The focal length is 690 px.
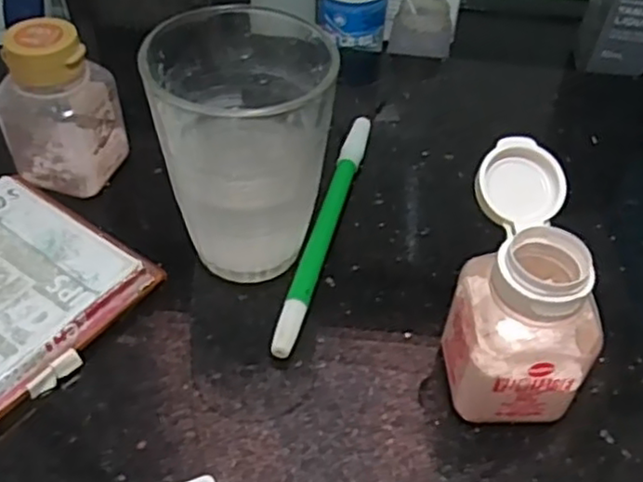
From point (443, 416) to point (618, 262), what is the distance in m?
0.113

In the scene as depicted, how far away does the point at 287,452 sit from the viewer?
233 mm

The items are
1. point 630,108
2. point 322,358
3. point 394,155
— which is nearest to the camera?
point 322,358

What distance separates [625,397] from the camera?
0.831ft

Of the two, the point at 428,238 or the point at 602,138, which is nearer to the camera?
the point at 428,238

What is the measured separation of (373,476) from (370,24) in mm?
272

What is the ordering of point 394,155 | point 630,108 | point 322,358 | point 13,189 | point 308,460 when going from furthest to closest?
1. point 630,108
2. point 394,155
3. point 13,189
4. point 322,358
5. point 308,460

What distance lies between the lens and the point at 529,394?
0.228 metres

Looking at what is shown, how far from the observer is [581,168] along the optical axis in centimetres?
33.9

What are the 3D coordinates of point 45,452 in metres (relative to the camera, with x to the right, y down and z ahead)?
(-0.092, 0.071, 0.231)

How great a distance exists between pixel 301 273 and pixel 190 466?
0.087 m

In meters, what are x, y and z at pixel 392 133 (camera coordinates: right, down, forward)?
(0.037, -0.056, 0.357)

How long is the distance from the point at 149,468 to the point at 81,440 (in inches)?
1.04

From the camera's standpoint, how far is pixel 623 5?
377 millimetres

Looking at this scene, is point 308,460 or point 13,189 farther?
point 13,189

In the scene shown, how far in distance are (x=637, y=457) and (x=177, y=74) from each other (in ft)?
0.702

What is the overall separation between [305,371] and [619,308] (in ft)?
0.434

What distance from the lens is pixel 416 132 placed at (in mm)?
359

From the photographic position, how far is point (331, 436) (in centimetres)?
23.8

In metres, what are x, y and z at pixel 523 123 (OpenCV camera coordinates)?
(0.108, -0.063, 0.365)

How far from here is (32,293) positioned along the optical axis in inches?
10.16

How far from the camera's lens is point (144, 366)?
0.832 ft
